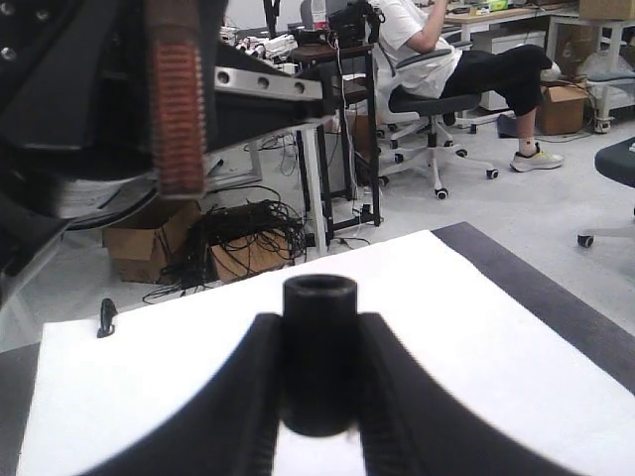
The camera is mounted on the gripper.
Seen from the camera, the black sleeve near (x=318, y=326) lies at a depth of 105 millimeters.
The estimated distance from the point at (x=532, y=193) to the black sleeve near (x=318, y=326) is 2541 millimeters.
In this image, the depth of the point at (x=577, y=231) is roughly 2063 millimeters.
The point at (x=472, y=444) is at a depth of 67 millimeters.
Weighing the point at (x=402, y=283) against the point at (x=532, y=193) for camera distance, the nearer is the point at (x=402, y=283).
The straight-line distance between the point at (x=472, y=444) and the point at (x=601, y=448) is 478 millimeters.
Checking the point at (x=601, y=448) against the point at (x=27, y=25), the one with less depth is the point at (x=27, y=25).
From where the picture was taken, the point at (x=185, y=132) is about 87 millimeters away.
